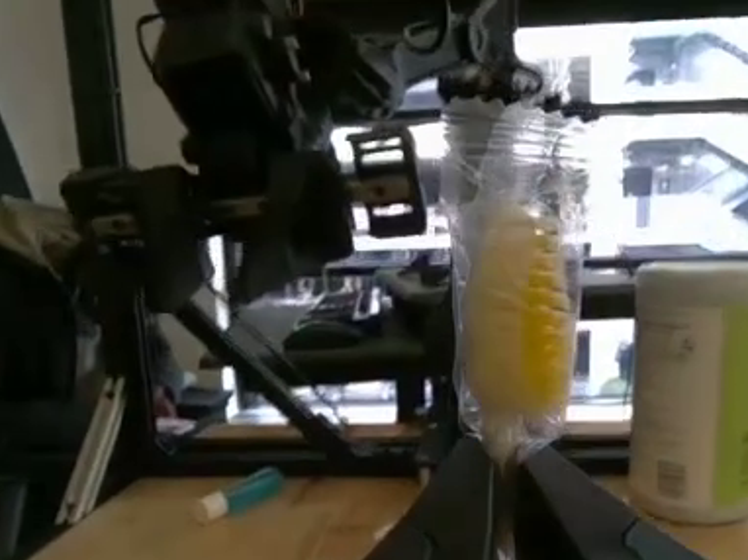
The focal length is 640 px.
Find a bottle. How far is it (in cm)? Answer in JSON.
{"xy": [701, 302], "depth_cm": 49.8}
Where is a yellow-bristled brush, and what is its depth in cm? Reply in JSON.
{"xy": [519, 322], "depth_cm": 10.8}
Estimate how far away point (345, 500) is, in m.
0.607
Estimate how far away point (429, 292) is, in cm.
105.3
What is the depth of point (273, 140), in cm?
33.1
